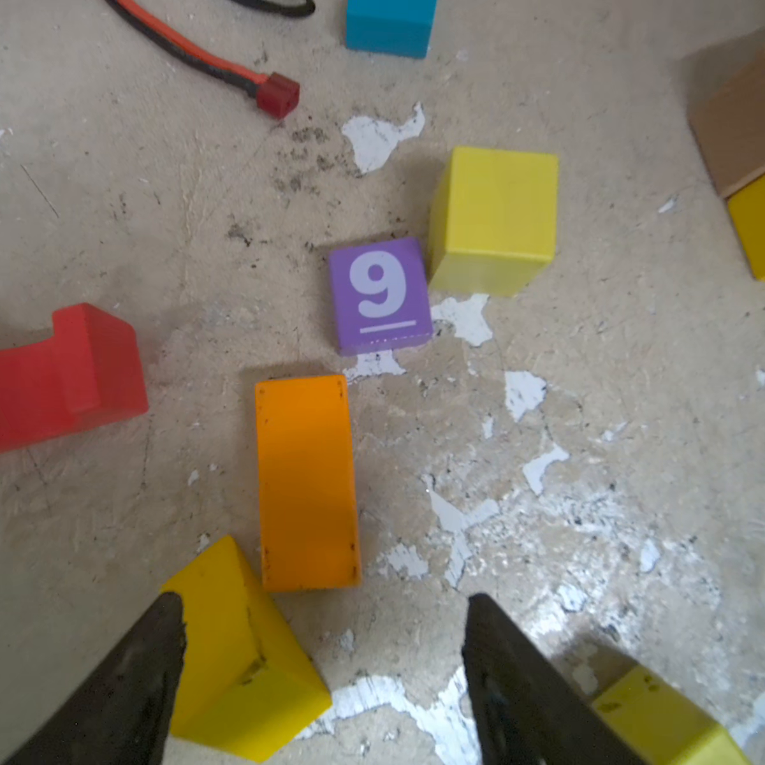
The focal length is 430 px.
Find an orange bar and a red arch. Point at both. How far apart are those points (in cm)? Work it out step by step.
Orange bar: at (306, 482), depth ≈ 12.7 cm
Red arch: at (13, 384), depth ≈ 13.7 cm
Difference in the image plane ≈ 9.8 cm
Depth difference = 13.7 - 12.7 = 1.0 cm
Distance = √(difference in the image plane² + depth difference²) = √(9.8² + 1.0²) = 9.9 cm
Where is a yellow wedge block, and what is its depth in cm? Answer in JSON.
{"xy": [238, 649], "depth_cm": 11.1}
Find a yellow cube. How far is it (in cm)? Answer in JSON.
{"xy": [496, 218], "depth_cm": 11.8}
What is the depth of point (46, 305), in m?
0.155
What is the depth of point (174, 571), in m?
0.140
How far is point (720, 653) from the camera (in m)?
0.128
